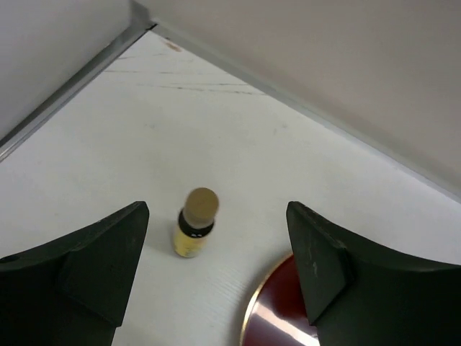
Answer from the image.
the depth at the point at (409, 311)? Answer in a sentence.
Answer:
The distance from the camera to the point at (409, 311) is 54 millimetres.
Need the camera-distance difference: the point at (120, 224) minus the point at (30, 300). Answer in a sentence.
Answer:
The point at (120, 224) is more remote from the camera than the point at (30, 300) by 50 millimetres.
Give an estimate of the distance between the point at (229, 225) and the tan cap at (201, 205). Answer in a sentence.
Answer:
The real-world distance between the point at (229, 225) and the tan cap at (201, 205) is approximately 162 millimetres.
